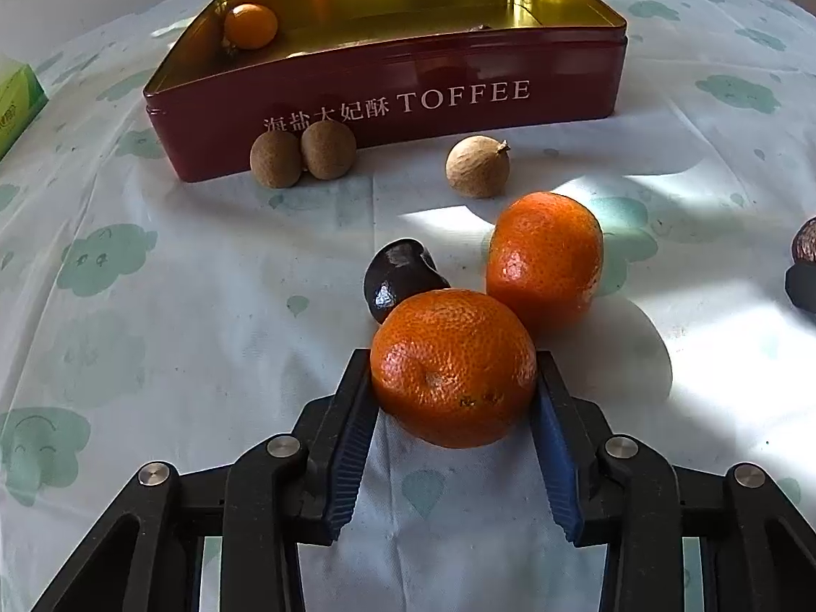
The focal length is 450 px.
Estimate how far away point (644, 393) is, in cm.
12.2
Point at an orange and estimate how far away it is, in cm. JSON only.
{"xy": [454, 358], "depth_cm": 9.6}
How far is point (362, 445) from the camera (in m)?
0.091
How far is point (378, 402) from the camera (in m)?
0.106
